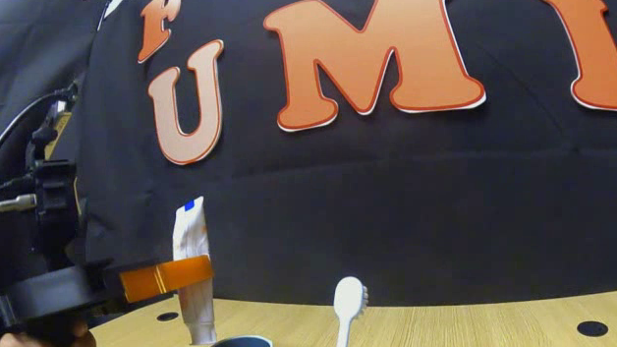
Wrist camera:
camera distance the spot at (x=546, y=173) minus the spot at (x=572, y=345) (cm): 14.7
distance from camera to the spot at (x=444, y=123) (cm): 48.2
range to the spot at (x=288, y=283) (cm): 67.4
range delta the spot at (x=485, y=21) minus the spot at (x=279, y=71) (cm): -20.3
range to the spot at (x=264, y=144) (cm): 65.8
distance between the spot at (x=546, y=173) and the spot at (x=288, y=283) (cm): 59.1
